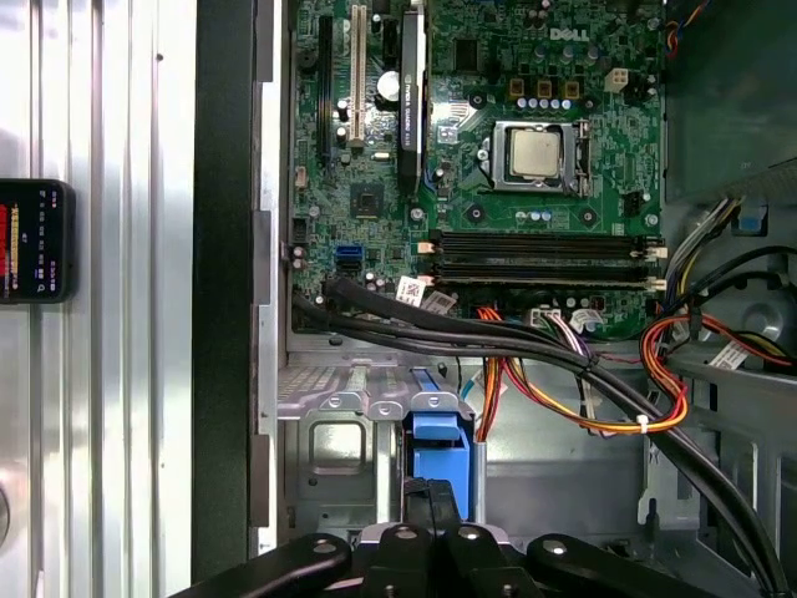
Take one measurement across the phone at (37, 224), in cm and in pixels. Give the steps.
True size: about 7.9 cm
Edges: (37, 180), (37, 303)
Size in the image = 303 - 180 = 123 px
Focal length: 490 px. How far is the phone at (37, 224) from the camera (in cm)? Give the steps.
Distance from the camera = focal length * true size / size in the image = 490 * 7.9 / 123 = 31.5 cm
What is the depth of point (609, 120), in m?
0.325
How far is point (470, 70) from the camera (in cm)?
32.0
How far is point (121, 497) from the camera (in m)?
0.330
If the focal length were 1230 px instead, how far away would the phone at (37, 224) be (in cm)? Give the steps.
Distance from the camera = focal length * true size / size in the image = 1230 * 7.9 / 123 = 79.0 cm
